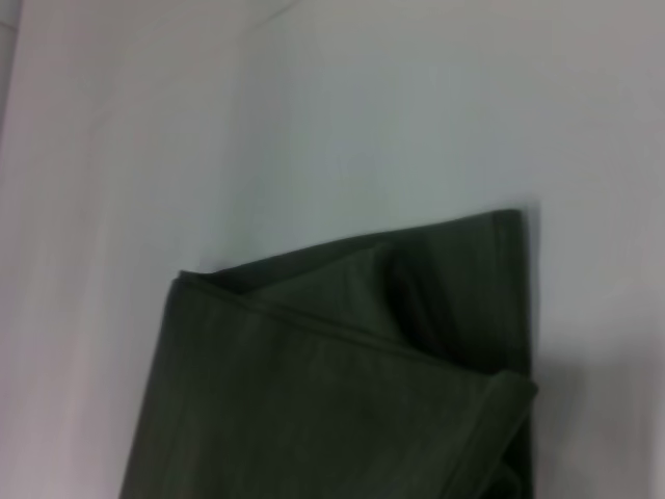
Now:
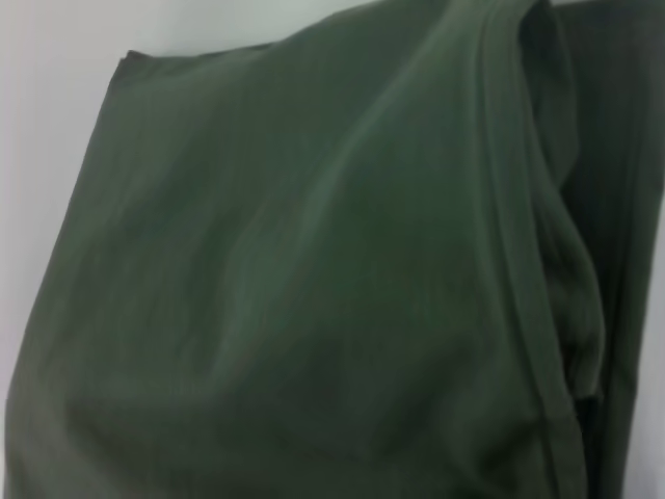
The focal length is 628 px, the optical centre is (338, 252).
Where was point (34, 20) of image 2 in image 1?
[127, 181]
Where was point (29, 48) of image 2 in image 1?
[126, 203]
